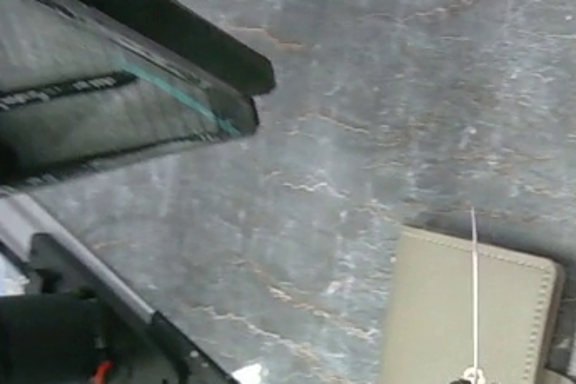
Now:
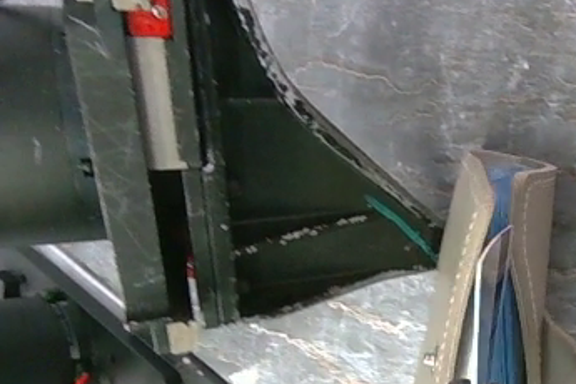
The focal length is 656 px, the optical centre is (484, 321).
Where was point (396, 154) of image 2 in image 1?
[372, 193]
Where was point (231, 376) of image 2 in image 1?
[231, 369]
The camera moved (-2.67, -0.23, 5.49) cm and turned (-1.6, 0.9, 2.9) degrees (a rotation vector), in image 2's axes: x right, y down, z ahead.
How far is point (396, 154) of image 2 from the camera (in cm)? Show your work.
Match in image 1: (372, 193)
Lens distortion: small
Without the rotation = (372, 193) rotated by (1.6, -0.9, -2.9) degrees = (354, 180)
Disparity in x = 354 − 396 = -42 px
Pixels from centre = 354 − 484 = -130 px
Depth = (focal length × move right − pixels from centre × move ahead) ÷ disparity = (656 × (-2.67) − (-130) × 5.49) ÷ (-42) = (-1751.52 − (-713.7)) ÷ (-42) = -1037.82 ÷ (-42) = 24.7 cm
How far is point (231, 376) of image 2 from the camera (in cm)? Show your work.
Match in image 1: (231, 369)
Lens distortion: small
Without the rotation = (231, 369) rotated by (1.6, -0.9, -2.9) degrees = (222, 364)
Disparity in y = 364 − 376 = -12 px
Pixels from centre = 364 − 321 = 43 px
Depth = (focal length × move down − pixels from centre × move ahead) ÷ disparity = (656 × (-0.23) − 43 × 5.49) ÷ (-12) = (-150.88 − 236.07) ÷ (-12) = -386.95 ÷ (-12) = 32.2 cm
